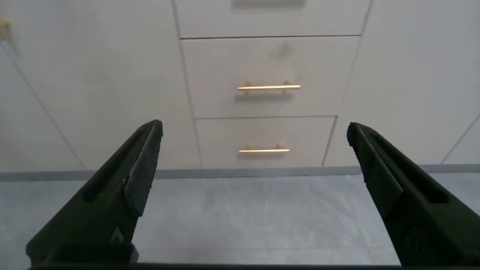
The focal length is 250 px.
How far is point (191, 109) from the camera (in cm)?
62.0
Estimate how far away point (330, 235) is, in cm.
72.6
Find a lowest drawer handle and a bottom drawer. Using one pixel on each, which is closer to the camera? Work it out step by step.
Lowest drawer handle: at (287, 86), depth: about 56.3 cm
Bottom drawer: at (290, 139), depth: about 70.1 cm
Depths: 56.3 < 70.1
Closer: lowest drawer handle
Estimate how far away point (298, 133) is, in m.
0.68
